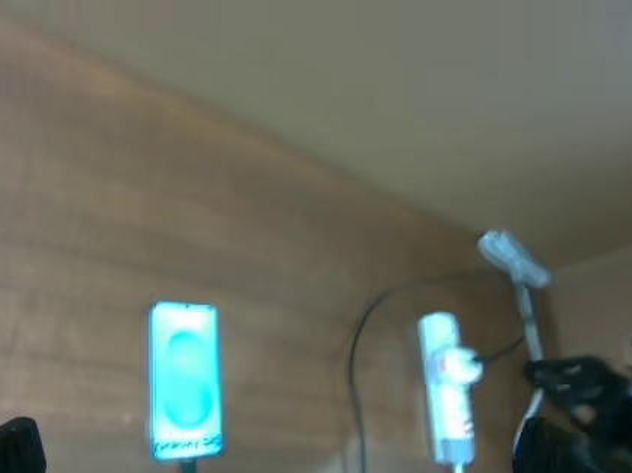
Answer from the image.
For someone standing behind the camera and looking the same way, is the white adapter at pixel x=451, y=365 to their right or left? right
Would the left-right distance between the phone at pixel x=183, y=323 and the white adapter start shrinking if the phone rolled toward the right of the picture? yes
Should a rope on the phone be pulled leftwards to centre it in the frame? no
